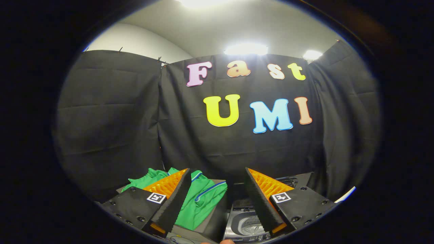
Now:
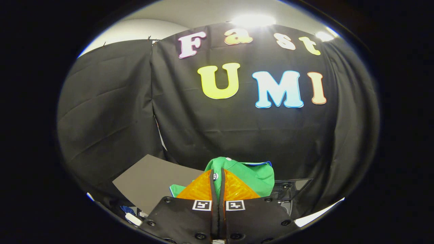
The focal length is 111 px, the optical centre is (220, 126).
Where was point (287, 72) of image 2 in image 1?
[277, 100]
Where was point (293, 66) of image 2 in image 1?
[282, 94]
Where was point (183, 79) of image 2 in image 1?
[190, 106]
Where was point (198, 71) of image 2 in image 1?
[204, 100]
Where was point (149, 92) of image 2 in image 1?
[155, 114]
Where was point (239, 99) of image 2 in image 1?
[239, 126]
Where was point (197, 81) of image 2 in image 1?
[202, 109]
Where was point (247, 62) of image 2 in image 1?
[245, 93]
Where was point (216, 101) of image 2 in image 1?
[219, 128]
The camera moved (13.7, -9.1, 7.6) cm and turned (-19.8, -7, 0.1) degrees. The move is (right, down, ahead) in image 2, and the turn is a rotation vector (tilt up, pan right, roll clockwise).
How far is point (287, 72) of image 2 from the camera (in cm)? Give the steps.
Same point in image 1: (277, 100)
Lens distortion: too large to triangulate
Depth ≈ 59.4 cm
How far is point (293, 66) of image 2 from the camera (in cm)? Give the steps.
Same point in image 1: (282, 94)
Lens distortion: too large to triangulate
Depth ≈ 56.3 cm
